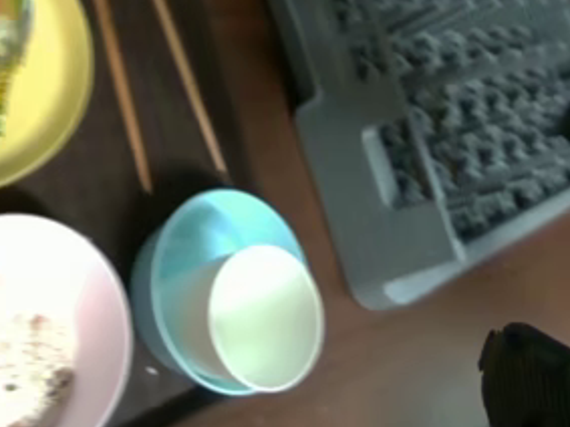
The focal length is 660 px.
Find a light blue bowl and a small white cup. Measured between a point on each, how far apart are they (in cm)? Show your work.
Light blue bowl: at (224, 222), depth ≈ 43.2 cm
Small white cup: at (250, 309), depth ≈ 35.1 cm
Difference in the image plane ≈ 3.7 cm
Depth difference = 43.2 - 35.1 = 8.1 cm
Distance = sqrt(difference in the image plane^2 + depth difference^2) = sqrt(3.7^2 + 8.1^2) = 8.9 cm
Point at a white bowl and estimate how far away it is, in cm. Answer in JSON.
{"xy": [23, 248], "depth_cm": 34.2}
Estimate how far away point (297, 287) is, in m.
0.369
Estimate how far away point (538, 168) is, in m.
0.724
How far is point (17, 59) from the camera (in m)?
0.392
